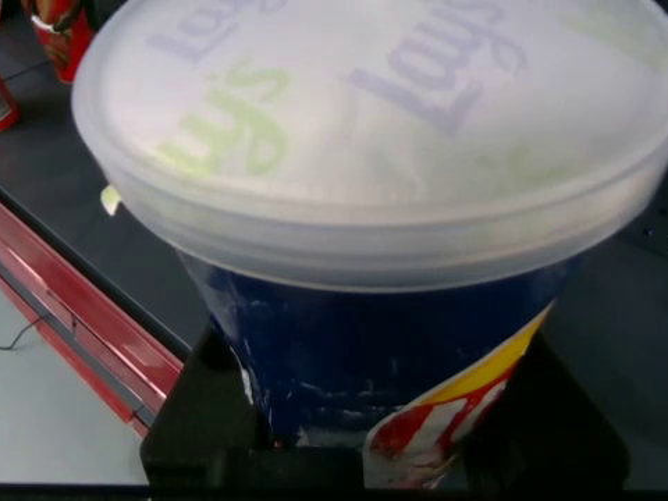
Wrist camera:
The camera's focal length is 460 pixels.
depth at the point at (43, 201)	38.5 cm
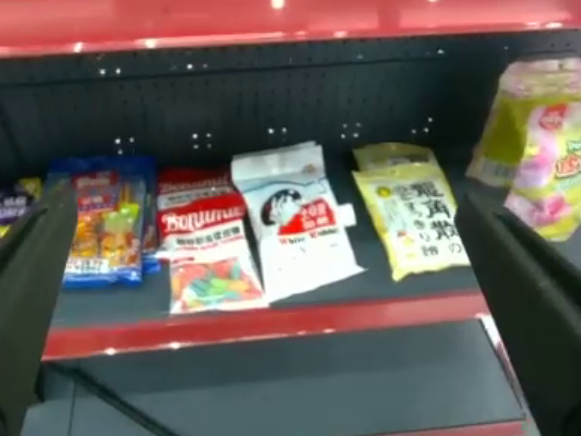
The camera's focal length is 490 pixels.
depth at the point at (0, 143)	68.9 cm
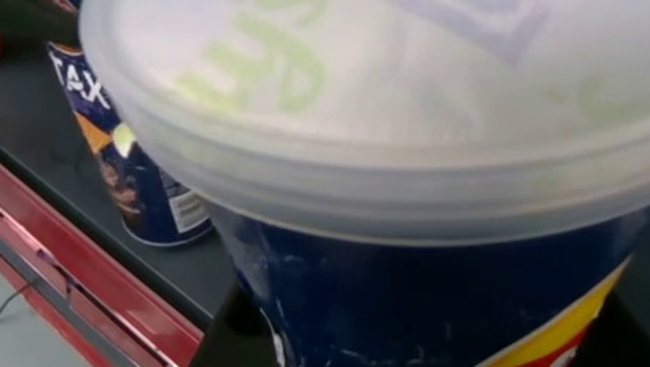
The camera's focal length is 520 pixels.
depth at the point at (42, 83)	46.0 cm
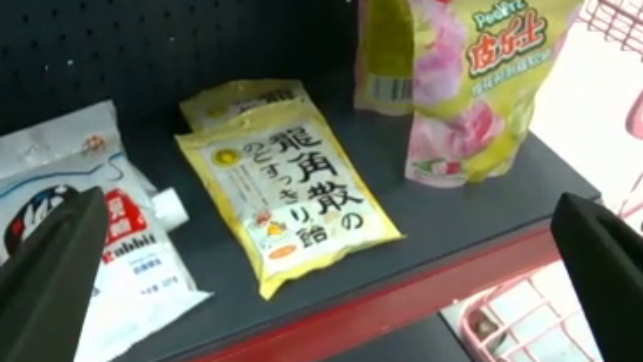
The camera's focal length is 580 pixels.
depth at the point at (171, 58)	57.6 cm
